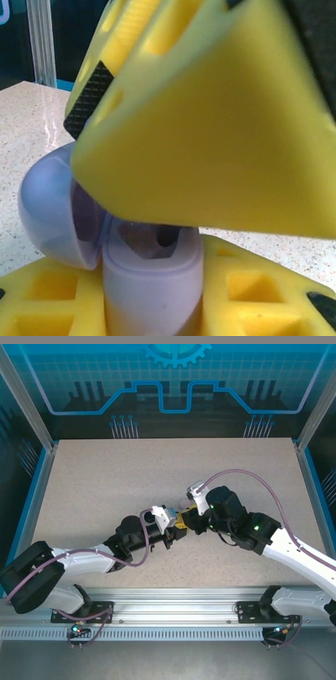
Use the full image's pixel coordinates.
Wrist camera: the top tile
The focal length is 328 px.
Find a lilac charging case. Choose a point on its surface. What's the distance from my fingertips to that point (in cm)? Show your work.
Where the fingertips would meet: pixel (153, 255), depth ≈ 9.3 cm
Lilac charging case: pixel (148, 283), depth ≈ 5.9 cm
Forward = object depth - fingertip depth = 5.9 - 9.3 = -3.4 cm
Right of the fingertips ≈ -0.1 cm
Down from the fingertips ≈ -0.7 cm
Distance = sqrt(forward^2 + right^2 + down^2) = sqrt((-3.4)^2 + (-0.1)^2 + (-0.7)^2) = 3.5 cm
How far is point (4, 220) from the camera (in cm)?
38.3
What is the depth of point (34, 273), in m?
0.07
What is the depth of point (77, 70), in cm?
80.4
